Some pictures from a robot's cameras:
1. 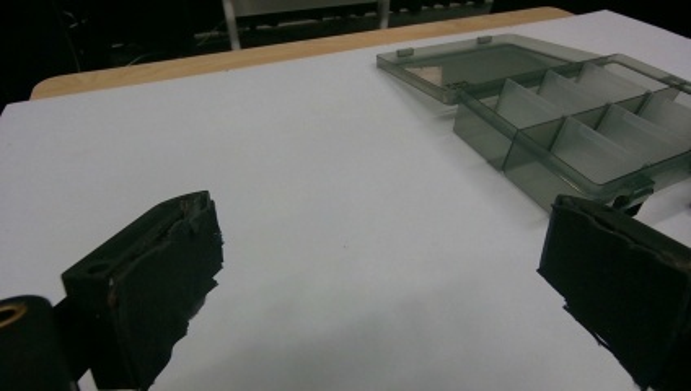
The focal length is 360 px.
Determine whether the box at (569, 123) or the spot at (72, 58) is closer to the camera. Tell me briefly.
That would be the box at (569, 123).
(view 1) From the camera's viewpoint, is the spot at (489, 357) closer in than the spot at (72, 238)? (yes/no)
Yes
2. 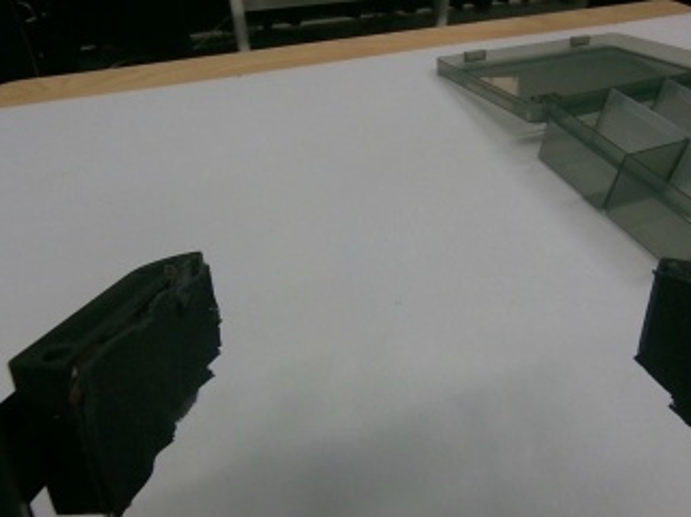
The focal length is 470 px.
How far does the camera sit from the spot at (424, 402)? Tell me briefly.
The depth is 18.7 cm.
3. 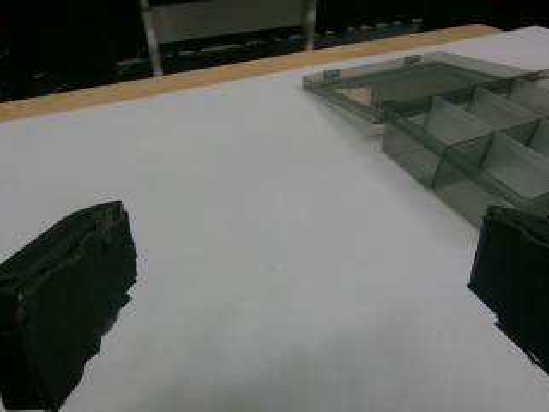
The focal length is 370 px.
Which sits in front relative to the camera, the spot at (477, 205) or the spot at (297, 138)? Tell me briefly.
The spot at (477, 205).
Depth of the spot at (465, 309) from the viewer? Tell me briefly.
I'd estimate 20.9 cm.
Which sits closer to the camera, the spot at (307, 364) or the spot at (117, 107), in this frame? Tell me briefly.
Pretty sure it's the spot at (307, 364).
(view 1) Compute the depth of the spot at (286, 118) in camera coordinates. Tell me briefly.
The spot at (286, 118) sits about 32.1 cm away.
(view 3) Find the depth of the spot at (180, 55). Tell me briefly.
About 205.4 cm from the camera.
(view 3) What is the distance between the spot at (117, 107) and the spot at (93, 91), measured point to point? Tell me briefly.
About 9.7 cm, straight-line.
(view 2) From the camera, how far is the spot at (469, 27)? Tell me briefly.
Maybe 52.5 cm.
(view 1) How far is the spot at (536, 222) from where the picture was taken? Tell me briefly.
23.9 cm from the camera.
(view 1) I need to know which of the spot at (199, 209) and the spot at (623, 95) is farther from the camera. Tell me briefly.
The farther one is the spot at (623, 95).
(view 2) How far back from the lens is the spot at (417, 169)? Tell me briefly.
It's 29.7 cm away.
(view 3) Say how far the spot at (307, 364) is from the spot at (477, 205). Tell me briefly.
~15.7 cm
